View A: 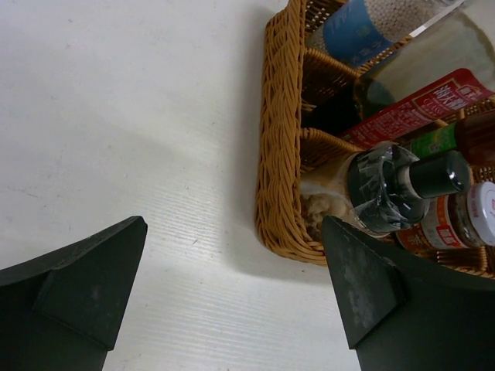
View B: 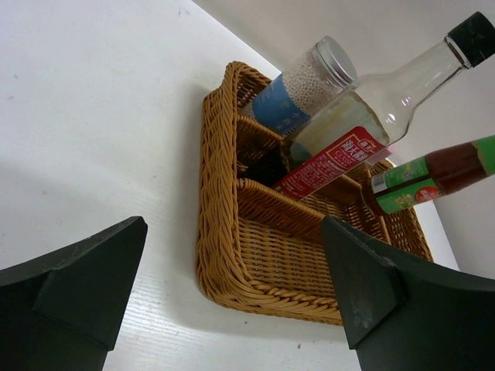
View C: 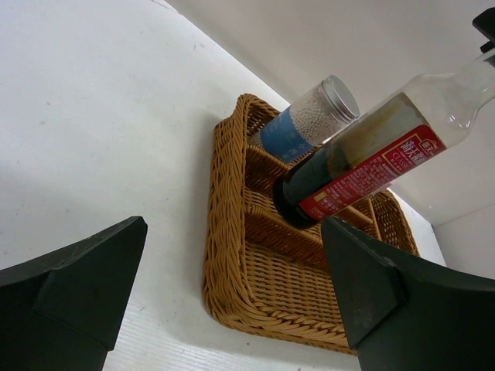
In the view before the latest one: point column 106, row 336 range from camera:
11.0 centimetres.
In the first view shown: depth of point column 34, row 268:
8.4 centimetres.
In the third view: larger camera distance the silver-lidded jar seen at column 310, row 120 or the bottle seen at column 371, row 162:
The silver-lidded jar.
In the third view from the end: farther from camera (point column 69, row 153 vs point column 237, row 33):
Point column 237, row 33.
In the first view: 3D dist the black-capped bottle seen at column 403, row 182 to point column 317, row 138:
8.4 centimetres.
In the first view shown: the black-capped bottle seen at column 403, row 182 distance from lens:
18.5 centimetres.
